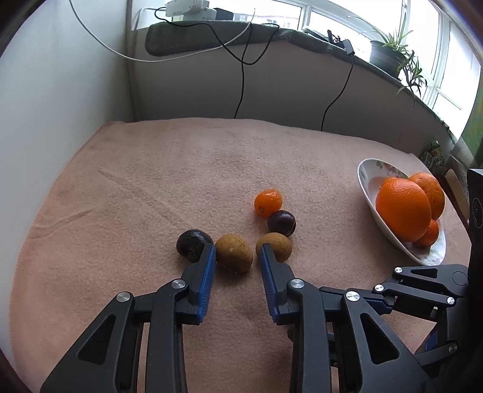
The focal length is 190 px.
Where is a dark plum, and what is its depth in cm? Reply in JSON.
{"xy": [193, 243], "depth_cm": 12.4}
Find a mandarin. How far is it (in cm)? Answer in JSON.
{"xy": [268, 202], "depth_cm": 16.0}
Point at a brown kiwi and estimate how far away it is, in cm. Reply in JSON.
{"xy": [234, 252], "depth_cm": 12.0}
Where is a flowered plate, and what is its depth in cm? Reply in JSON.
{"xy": [366, 178], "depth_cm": 19.8}
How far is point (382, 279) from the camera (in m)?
0.127
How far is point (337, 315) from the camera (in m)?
0.063
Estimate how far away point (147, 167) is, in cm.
19.6
